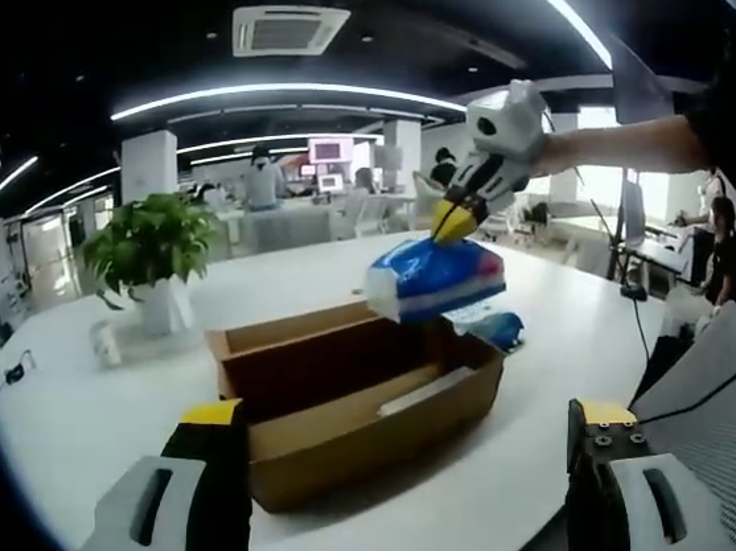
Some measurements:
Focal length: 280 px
Quick one: is the blue soft pack at (423, 280) under 5 in wide? (yes/no)
=> yes
i need the depth for the blue soft pack at (423, 280)
Report lengths in inches. No need to be exact.
=> 10
real length of the blue soft pack at (423, 280)? Report lengths in inches. No need to be exact.
=> 6
Distance from the blue soft pack at (423, 280) to the brown cardboard shoe box at (315, 374)? Report lengths in inches. No need to be exact.
=> 8
